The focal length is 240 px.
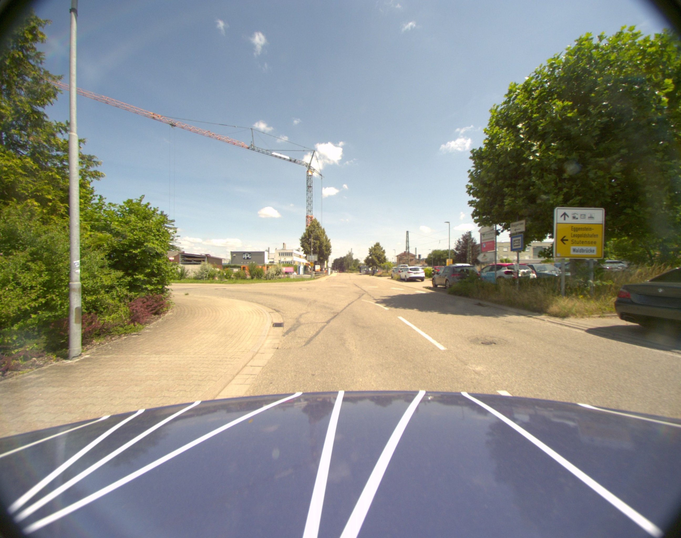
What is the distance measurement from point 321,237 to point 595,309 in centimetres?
4165

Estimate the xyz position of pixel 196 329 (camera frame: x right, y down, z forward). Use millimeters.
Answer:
(-3906, 1543, 6433)

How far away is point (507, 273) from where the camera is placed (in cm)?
1260

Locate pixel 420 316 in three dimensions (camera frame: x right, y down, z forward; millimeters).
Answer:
(2595, 1473, 7867)

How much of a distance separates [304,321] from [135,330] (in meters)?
4.25

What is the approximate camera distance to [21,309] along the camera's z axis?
3657 millimetres

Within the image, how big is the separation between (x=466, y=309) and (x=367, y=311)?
3622 millimetres

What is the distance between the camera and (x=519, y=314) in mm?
7729

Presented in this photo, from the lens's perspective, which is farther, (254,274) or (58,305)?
(254,274)

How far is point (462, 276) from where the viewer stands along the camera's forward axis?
12.9 metres

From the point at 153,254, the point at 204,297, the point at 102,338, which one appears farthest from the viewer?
the point at 204,297

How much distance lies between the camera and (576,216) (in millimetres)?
7037

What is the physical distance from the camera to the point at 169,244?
7.92 metres

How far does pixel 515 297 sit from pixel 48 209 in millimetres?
14244

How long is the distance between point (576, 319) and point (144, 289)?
12318mm

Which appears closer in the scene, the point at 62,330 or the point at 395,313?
the point at 62,330

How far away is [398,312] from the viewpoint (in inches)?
339

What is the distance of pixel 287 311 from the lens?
9291mm

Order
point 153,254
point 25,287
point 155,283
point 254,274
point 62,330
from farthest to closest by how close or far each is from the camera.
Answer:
point 254,274 → point 155,283 → point 153,254 → point 62,330 → point 25,287

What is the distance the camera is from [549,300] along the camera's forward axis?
729 cm

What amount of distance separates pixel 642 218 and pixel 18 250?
49.9ft

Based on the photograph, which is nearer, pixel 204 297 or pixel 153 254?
pixel 153 254

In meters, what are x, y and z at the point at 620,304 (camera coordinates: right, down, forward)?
(5.86, 0.68, 5.02)
